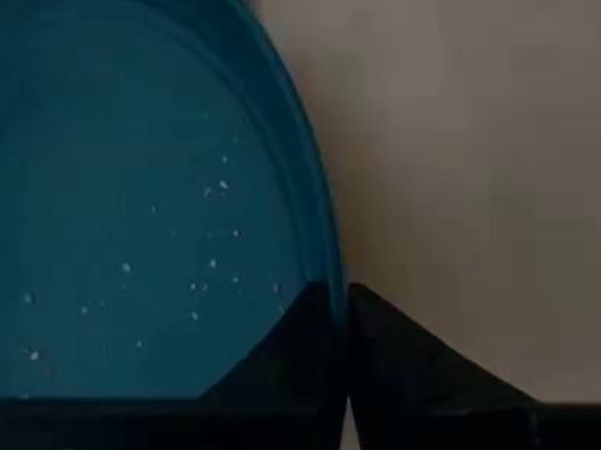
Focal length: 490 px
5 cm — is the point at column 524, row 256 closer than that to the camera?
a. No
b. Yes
a
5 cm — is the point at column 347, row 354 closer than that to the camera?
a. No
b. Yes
a
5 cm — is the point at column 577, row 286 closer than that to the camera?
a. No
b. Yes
a
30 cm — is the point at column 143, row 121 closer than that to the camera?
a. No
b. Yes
b
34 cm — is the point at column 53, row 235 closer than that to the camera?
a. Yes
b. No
a
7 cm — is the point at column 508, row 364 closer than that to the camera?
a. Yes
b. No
b
